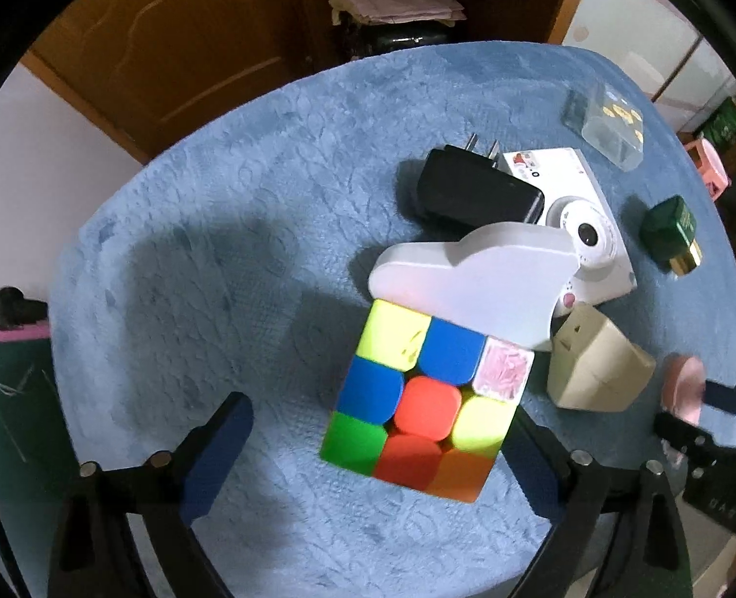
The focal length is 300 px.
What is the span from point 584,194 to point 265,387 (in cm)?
19.0

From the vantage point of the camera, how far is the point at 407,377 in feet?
0.274

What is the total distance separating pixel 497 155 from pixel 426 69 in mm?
90

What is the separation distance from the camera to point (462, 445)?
0.078m

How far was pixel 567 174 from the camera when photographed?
12.1 centimetres

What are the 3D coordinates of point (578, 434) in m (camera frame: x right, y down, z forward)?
(0.112, 0.070, 0.117)

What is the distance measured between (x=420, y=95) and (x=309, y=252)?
0.125 meters

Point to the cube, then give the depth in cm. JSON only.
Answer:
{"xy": [424, 399], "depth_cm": 8.1}

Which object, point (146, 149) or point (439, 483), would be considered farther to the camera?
point (146, 149)

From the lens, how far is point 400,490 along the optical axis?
0.399 feet

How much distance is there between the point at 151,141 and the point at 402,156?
123.5 centimetres

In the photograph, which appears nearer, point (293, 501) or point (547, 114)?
point (293, 501)

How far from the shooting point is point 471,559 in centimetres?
11.0

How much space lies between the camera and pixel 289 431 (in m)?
0.131

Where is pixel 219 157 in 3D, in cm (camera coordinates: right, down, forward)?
(-9.6, -9.3, 16.2)

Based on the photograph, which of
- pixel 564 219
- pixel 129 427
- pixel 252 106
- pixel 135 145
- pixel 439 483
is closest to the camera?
pixel 439 483

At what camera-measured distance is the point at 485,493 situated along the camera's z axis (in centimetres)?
11.7

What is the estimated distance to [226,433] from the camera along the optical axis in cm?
8.3
